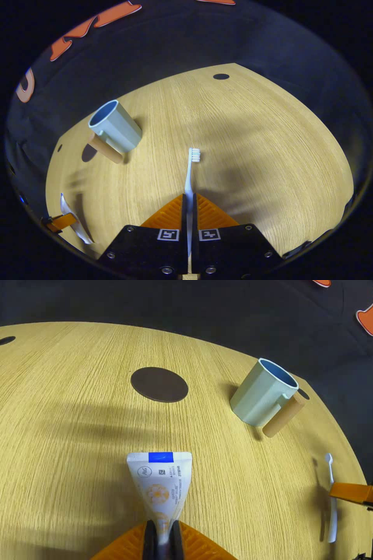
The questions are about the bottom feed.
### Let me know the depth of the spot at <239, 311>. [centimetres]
47.6 centimetres.

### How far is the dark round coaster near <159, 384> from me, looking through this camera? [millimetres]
316 millimetres.

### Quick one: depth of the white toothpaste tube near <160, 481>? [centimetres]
12.7 centimetres.

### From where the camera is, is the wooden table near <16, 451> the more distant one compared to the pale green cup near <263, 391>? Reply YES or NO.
NO.

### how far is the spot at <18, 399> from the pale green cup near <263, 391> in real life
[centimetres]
36.4 centimetres.

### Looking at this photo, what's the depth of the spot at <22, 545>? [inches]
3.6 inches.

